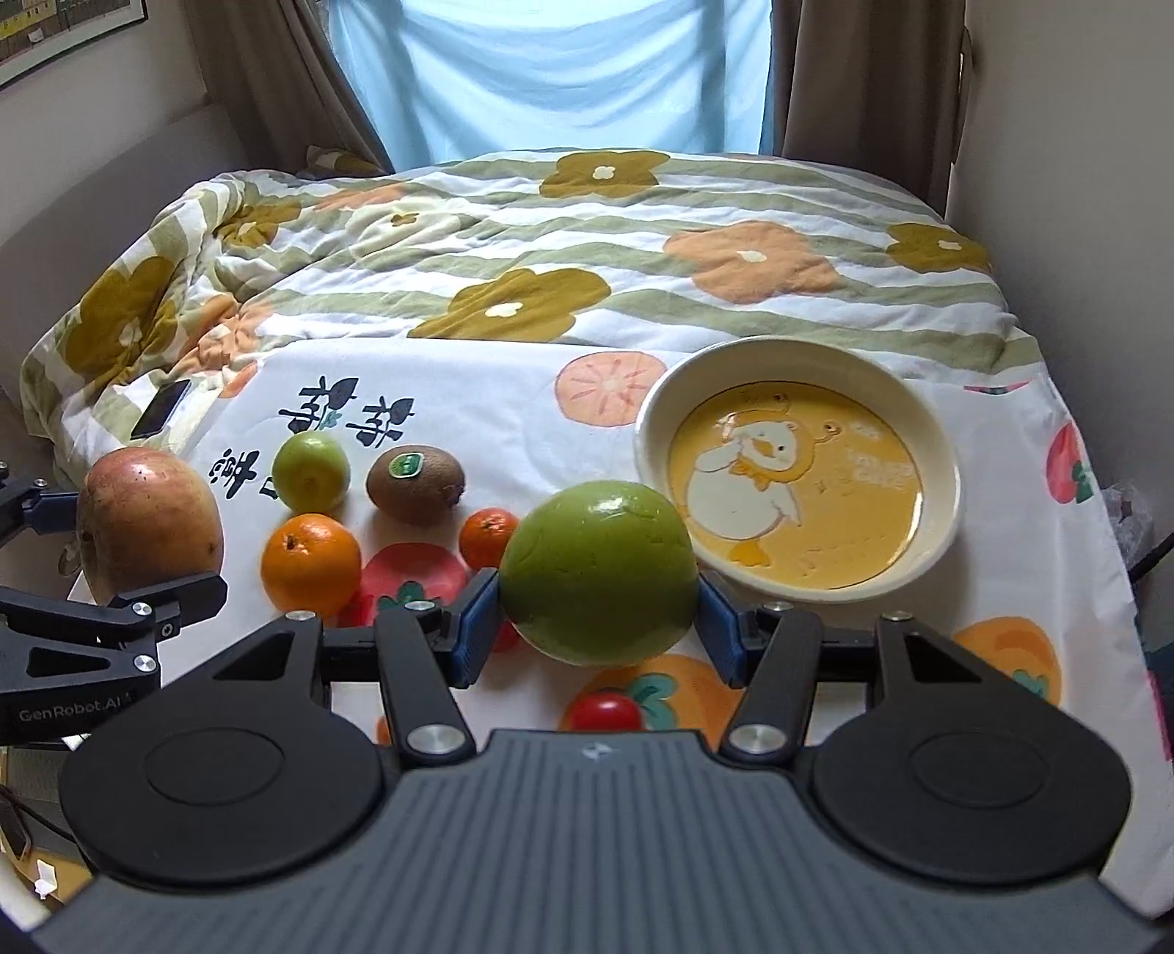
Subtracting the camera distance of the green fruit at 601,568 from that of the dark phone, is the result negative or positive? positive
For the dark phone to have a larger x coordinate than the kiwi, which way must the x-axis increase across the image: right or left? left
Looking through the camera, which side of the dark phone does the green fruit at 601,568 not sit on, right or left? left
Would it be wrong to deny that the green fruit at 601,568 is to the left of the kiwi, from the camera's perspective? no
